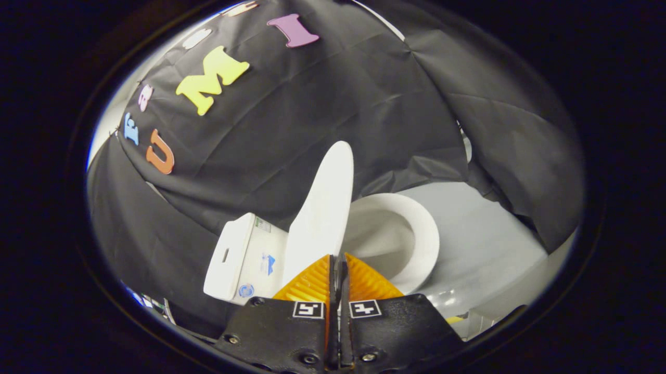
Q: what depth is the open bowl @ (416, 234) at
1) 22.6 inches
2) 14.0 inches
A: 2
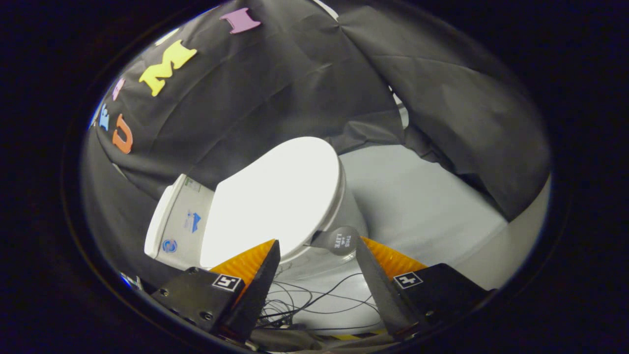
Q: what depth is the spot at (239, 109) at
1) 48.8 inches
2) 29.4 inches
3) 17.6 inches
4) 81.3 inches
A: 2
